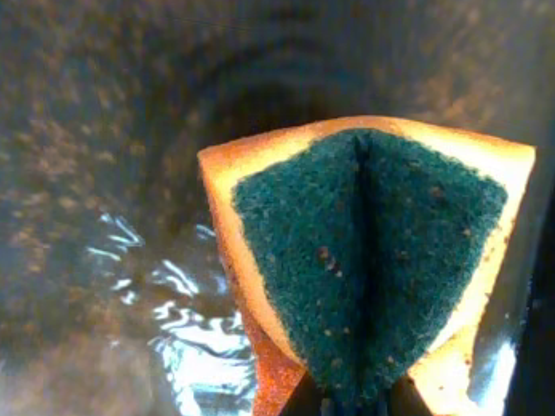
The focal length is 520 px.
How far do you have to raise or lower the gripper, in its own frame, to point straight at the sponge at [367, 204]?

3.5 centimeters up

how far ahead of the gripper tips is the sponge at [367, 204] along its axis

~0.6 centimeters

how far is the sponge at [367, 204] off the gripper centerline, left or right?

0.3 centimeters to the right

